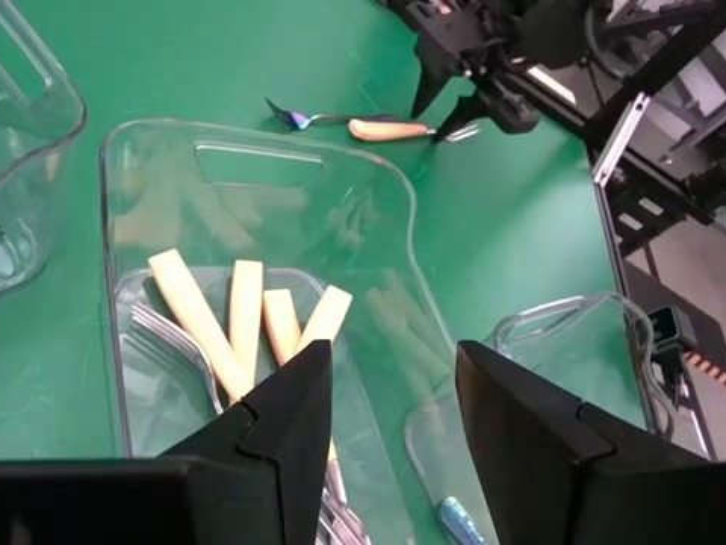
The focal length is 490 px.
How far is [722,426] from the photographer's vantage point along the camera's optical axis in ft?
7.457

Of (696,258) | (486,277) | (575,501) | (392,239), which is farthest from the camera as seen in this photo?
(696,258)

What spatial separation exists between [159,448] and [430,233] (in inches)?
11.85

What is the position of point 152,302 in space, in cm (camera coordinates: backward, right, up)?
(-27.4, -12.0, -1.7)

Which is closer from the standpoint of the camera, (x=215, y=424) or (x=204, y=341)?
(x=215, y=424)

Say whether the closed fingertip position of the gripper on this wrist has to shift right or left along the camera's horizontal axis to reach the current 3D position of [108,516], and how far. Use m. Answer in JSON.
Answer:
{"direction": "left", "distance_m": 0.026}

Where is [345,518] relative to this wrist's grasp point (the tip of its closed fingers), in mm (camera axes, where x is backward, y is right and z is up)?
(-154, -17, -113)

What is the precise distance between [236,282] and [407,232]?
110mm

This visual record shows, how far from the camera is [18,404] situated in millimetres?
218

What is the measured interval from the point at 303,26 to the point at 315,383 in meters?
0.578

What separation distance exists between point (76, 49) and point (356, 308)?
0.972 feet

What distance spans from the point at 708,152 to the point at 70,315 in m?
4.670

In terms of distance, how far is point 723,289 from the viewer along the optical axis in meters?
3.156

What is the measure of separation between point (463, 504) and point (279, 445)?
284 millimetres

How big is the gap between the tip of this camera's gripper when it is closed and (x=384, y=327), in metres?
0.246

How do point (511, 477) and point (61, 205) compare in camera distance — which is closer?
point (511, 477)

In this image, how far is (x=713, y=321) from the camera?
9.139 ft

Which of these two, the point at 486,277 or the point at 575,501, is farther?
the point at 486,277

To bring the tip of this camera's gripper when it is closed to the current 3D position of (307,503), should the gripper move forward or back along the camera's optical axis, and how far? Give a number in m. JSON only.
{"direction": "back", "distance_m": 0.033}

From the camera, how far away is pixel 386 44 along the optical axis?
0.649 m

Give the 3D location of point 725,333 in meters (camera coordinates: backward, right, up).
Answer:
(-2.823, 2.069, -0.351)

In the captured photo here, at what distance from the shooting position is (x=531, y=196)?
1.985ft

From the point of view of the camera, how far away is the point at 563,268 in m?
0.541

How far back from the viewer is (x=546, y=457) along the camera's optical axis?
0.068 m

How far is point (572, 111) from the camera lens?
2.710 ft

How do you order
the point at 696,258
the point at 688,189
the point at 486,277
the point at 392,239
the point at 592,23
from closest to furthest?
the point at 392,239 < the point at 592,23 < the point at 486,277 < the point at 688,189 < the point at 696,258

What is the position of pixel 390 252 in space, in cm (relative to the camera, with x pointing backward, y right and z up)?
(-31.8, 1.8, 1.3)
